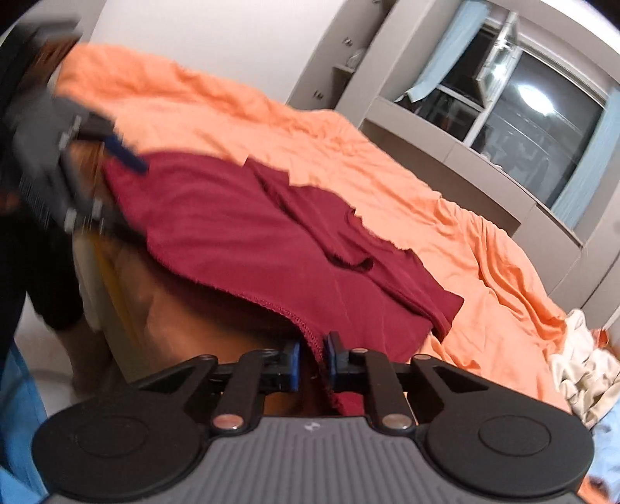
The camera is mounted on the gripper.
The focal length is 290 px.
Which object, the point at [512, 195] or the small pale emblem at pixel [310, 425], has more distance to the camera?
The point at [512, 195].
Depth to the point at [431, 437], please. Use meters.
Approx. 0.048 meters.
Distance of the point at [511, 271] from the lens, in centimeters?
Approx. 79.0 centimeters.
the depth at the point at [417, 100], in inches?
Approx. 72.3 inches.
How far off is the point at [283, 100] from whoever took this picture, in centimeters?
Approx. 197.6 centimeters.
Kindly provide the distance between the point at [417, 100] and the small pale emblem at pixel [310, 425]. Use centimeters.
Approx. 236.8 centimeters.
